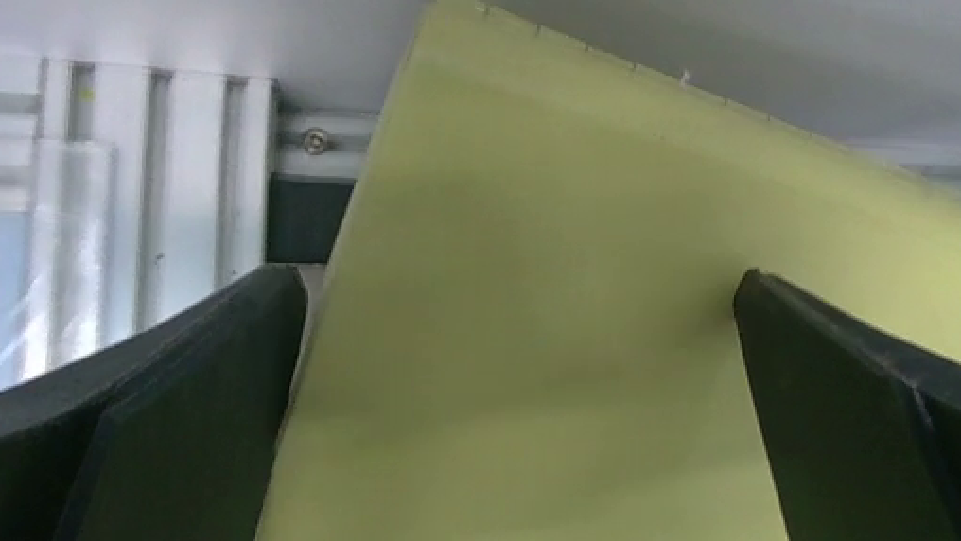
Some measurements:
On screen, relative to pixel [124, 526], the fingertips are higher.
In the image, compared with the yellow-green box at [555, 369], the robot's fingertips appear higher.
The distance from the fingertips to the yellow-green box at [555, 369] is 17 millimeters.
